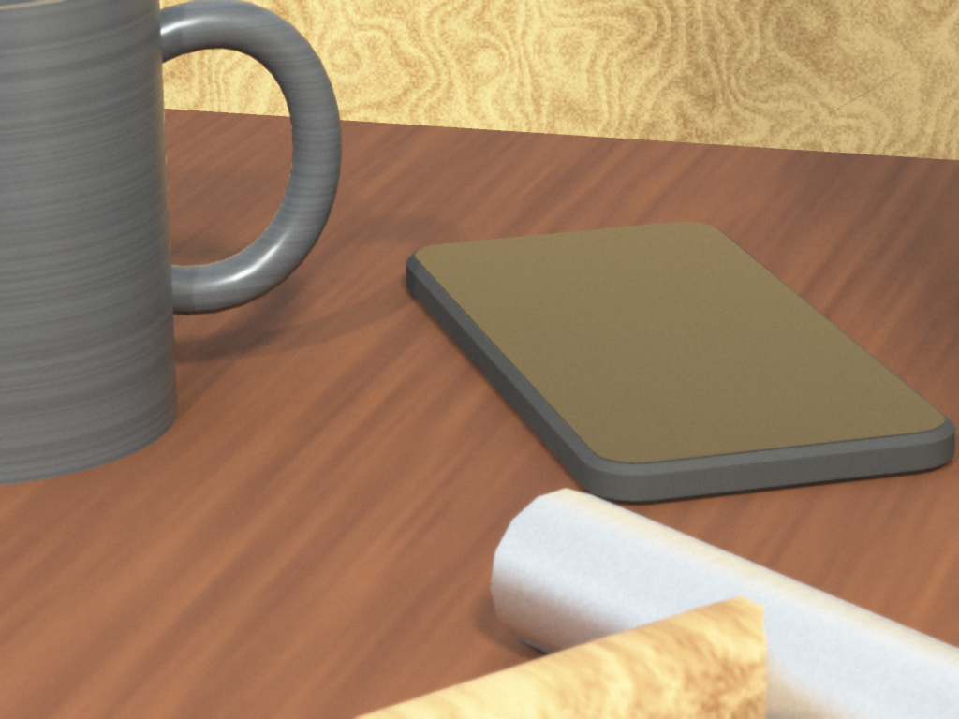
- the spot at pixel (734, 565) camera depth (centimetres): 59.5
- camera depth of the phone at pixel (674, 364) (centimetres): 74.7
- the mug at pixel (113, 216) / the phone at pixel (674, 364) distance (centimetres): 11.7
